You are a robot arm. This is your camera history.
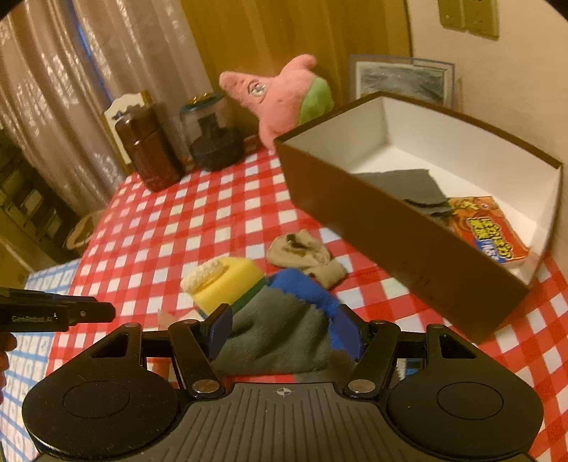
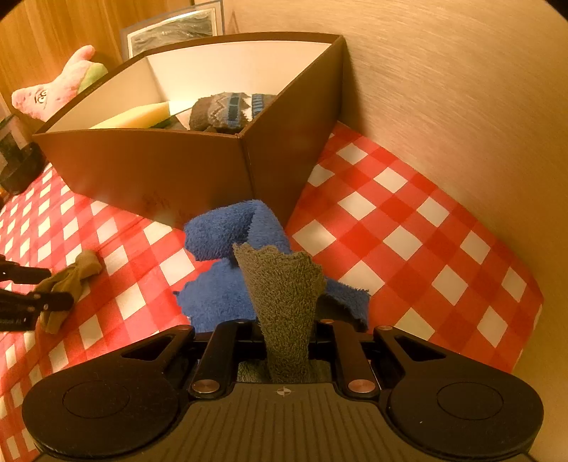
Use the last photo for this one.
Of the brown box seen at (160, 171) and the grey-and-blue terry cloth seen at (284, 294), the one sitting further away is the brown box.
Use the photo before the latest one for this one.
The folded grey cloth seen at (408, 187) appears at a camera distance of 345 millimetres.
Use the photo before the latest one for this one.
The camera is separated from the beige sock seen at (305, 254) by 329 millimetres.
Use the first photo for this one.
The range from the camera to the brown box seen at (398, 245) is 246 millimetres.
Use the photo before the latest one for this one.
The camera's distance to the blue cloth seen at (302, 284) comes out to 275 millimetres.
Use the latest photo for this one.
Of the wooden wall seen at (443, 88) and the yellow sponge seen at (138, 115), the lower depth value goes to the wooden wall.
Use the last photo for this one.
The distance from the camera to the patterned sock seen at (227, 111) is 262 millimetres.
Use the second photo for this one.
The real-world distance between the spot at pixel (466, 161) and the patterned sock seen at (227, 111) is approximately 254 millimetres.
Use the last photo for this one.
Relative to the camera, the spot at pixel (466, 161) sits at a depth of 201 millimetres.
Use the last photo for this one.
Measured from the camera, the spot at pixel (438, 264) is 196 millimetres away.
